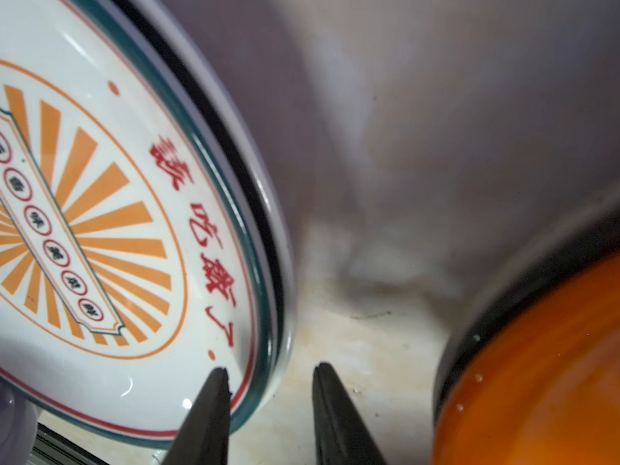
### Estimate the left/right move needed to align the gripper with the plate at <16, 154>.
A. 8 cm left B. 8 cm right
A

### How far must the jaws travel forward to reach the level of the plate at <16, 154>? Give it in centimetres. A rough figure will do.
4 cm

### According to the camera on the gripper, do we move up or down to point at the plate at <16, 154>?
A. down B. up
B

